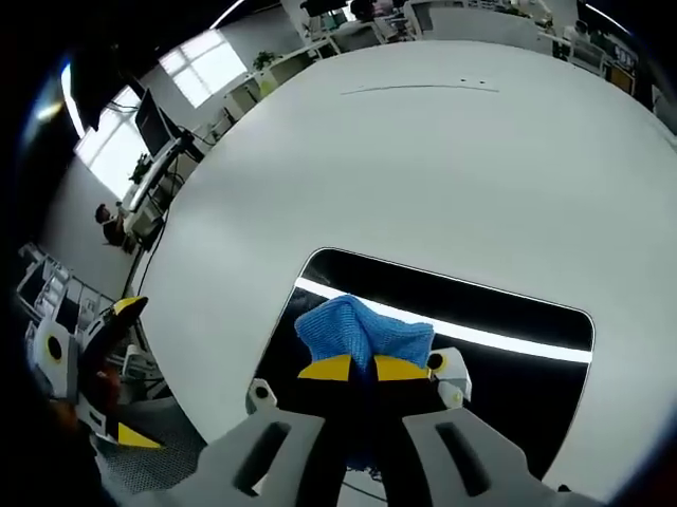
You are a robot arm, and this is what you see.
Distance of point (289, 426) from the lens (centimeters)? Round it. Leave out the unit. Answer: 5
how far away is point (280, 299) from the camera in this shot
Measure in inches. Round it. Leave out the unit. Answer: 7
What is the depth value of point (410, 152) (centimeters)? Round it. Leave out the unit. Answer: 21
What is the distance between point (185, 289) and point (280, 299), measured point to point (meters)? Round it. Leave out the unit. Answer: 0.18
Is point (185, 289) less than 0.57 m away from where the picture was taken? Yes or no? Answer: Yes
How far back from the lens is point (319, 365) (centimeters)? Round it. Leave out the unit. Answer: 9
